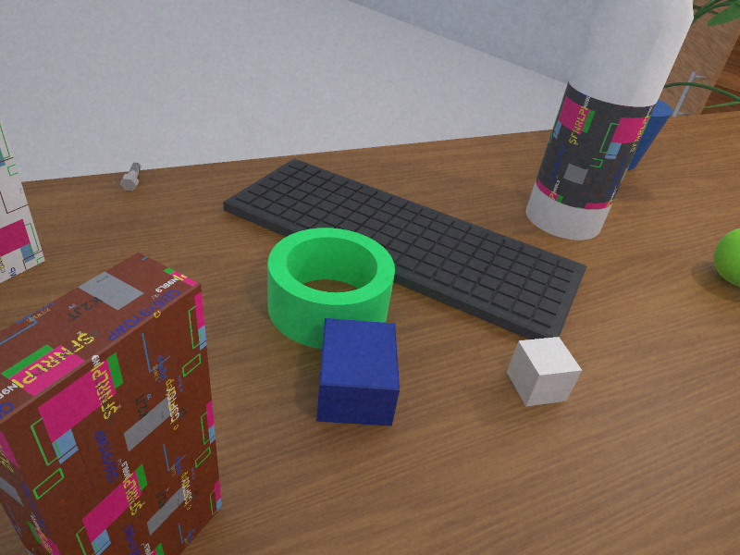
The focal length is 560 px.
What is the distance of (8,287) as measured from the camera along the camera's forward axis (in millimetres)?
469

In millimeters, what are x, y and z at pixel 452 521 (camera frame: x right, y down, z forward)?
(52, 152, 351)

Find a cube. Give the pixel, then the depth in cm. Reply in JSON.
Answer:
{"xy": [543, 371], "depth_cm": 41.2}

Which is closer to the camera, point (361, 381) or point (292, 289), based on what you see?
point (361, 381)

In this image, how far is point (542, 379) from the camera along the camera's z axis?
413mm

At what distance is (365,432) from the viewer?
395mm

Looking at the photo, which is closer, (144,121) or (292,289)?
(292,289)

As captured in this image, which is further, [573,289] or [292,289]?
[573,289]

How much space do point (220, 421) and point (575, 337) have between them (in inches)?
12.27

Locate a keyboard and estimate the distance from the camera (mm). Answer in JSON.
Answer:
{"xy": [423, 247], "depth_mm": 554}

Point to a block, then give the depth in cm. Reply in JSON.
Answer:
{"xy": [358, 373], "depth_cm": 38.3}

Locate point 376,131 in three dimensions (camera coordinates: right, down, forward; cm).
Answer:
(3.1, -64.1, 246.7)

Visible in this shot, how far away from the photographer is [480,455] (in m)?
0.391

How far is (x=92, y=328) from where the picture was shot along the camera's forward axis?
20.5 centimetres

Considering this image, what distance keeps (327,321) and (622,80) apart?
14.11 inches

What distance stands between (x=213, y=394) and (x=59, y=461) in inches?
8.13

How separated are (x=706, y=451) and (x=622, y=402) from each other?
0.064 m

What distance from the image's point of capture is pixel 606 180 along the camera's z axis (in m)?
0.585

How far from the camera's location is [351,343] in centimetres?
40.5

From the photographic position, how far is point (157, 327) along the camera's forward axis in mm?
219
